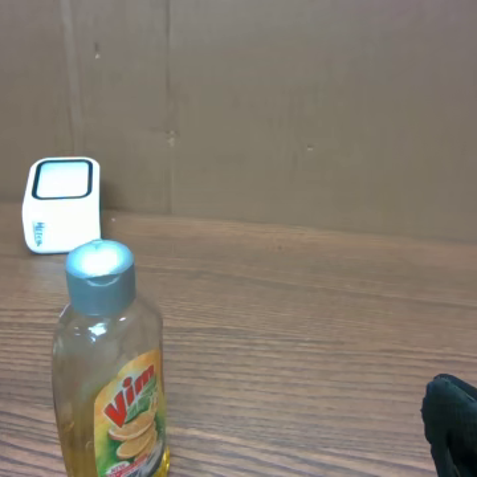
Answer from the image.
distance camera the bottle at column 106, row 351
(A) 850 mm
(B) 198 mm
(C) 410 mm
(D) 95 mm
(B)
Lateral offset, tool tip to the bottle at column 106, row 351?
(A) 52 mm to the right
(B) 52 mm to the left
(B)
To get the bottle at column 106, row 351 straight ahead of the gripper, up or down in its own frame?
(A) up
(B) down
(B)
